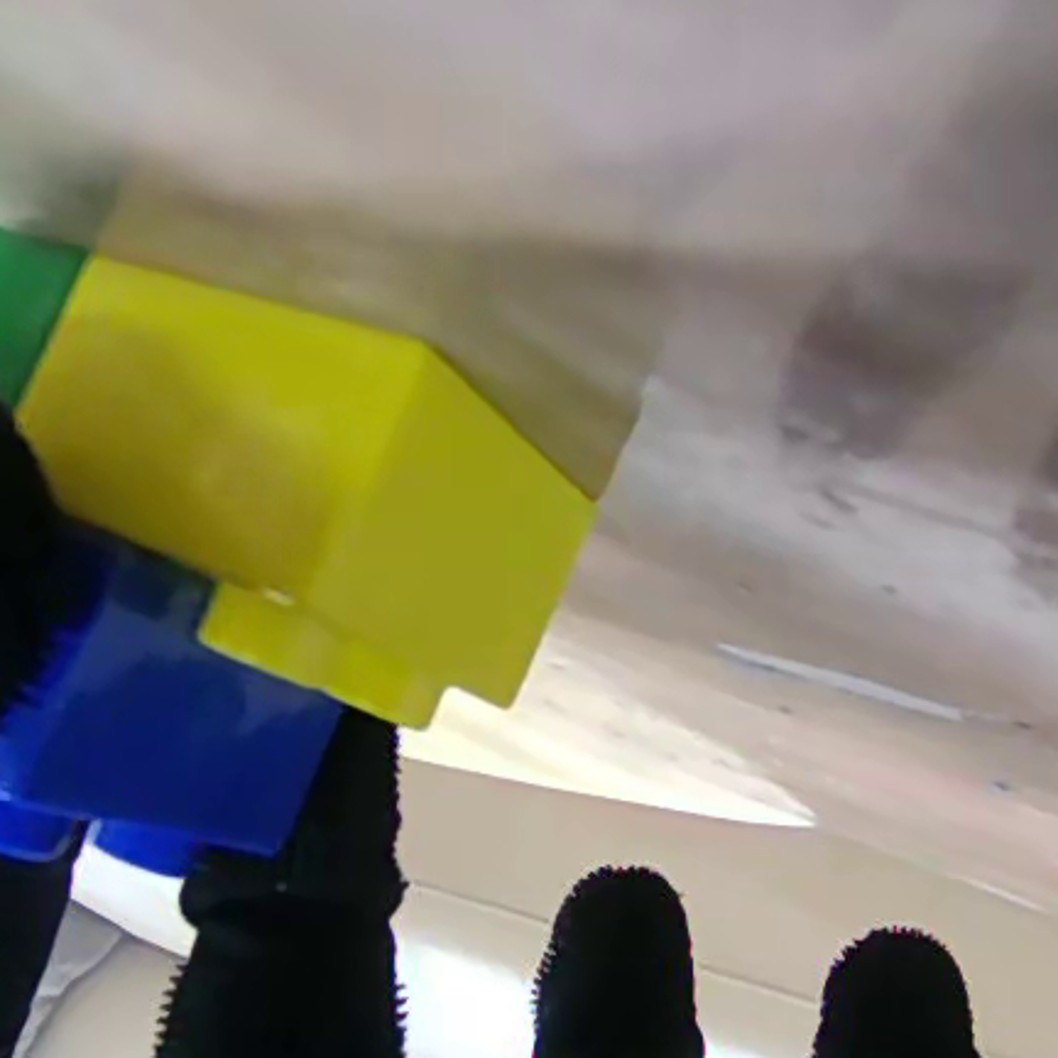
Looking through the camera, the yellow block seen at (268, 434) is about 0.084 metres away.
Measured across, the yellow block seen at (268, 434) comes to 0.022 metres.
The length of the yellow block seen at (268, 434) is about 0.041 metres.
